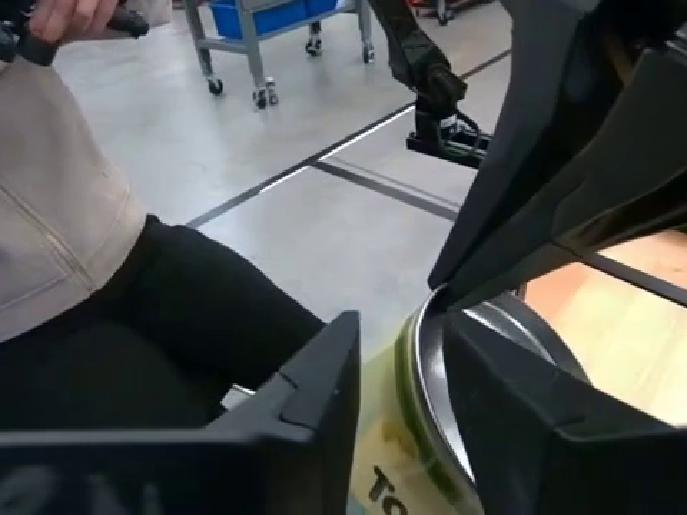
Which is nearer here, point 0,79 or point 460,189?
point 0,79

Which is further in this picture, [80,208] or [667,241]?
[80,208]

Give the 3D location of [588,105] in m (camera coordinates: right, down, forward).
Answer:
(0.058, -0.036, 0.104)

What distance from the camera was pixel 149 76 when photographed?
12.054 ft

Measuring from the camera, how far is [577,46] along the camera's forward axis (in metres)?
0.093

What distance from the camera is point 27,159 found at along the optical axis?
23.18 inches

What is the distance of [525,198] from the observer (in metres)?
0.114

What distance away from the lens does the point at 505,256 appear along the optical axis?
0.112 metres

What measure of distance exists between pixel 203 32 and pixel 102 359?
9.055 ft

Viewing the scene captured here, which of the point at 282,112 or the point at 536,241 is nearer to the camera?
the point at 536,241

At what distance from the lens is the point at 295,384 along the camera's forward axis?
0.068 m

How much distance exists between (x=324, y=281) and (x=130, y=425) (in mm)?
1162

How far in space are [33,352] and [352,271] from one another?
119.8 cm

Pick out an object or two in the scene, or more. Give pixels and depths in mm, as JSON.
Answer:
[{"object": "yellow-green label", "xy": [388, 386], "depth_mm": 110}]

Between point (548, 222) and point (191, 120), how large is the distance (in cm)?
311.9

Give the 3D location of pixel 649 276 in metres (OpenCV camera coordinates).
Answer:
(0.312, 0.020, 0.453)

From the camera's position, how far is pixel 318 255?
1.814m

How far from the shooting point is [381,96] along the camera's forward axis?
294.0 centimetres
